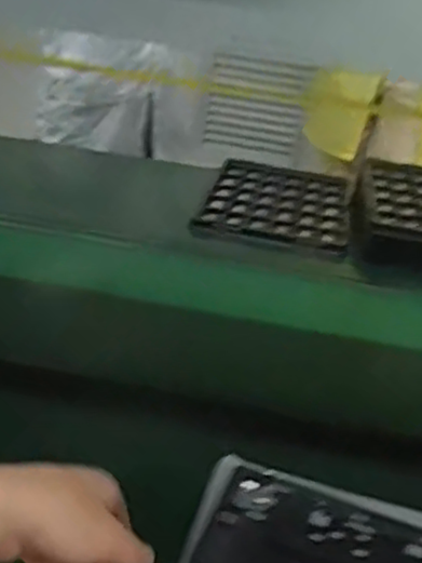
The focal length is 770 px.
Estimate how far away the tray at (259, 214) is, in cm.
125.7
